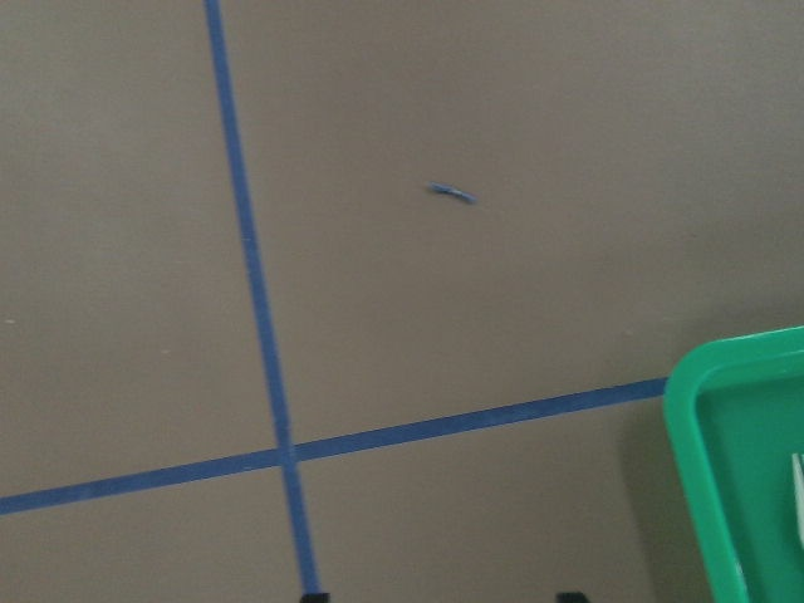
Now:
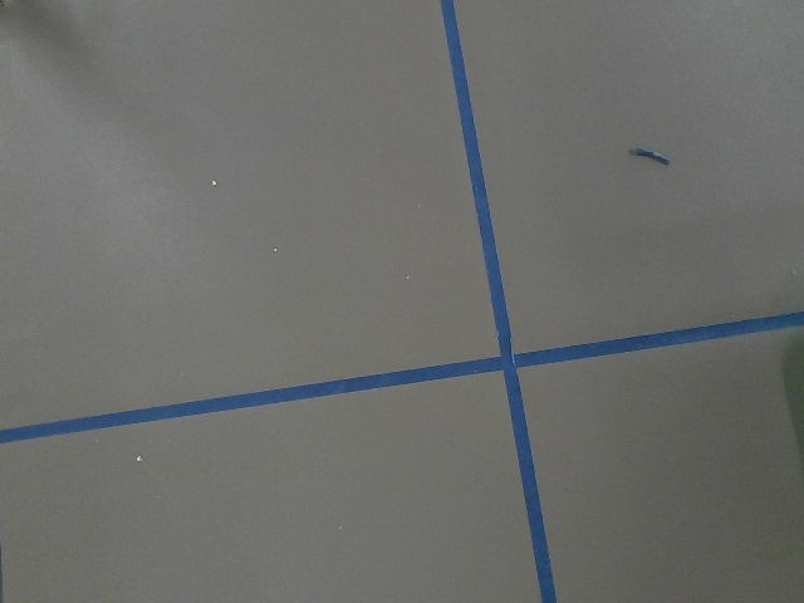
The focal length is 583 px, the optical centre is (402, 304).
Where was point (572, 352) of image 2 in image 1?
[362, 440]
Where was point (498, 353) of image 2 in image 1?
[273, 444]
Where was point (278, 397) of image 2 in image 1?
[10, 507]
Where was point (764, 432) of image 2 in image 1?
[596, 536]
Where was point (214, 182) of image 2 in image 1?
out of view
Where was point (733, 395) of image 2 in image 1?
[557, 489]
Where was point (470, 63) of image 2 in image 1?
[245, 87]
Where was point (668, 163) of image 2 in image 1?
[471, 203]
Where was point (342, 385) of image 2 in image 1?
[86, 490]
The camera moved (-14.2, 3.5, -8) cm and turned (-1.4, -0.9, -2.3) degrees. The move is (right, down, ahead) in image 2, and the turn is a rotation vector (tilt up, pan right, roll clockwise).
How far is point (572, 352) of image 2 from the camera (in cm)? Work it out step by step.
Match in image 1: (362, 440)
Lens distortion: small
Without the rotation = (362, 440) rotated by (1.4, 0.9, 2.3) degrees = (366, 423)
Parallax in x = 366 - 572 = -206 px
Pixels from centre = 366 - 402 = -36 px
Depth = (focal length * move right - pixels from centre * move ahead) / parallax = (583 * (-14.2) - (-36) * (-8)) / (-206) = (-8278.6 - 288) / (-206) = -8566.6 / (-206) = 41.6 cm
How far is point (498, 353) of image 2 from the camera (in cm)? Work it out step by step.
Match in image 1: (273, 444)
Lens distortion: small
Without the rotation = (273, 444) rotated by (1.4, 0.9, 2.3) degrees = (278, 424)
Parallax in x = 278 - 498 = -220 px
Pixels from centre = 278 - 402 = -124 px
Depth = (focal length * move right - pixels from centre * move ahead) / parallax = (583 * (-14.2) - (-124) * (-8)) / (-220) = (-8278.6 - 992) / (-220) = -9270.6 / (-220) = 42.1 cm
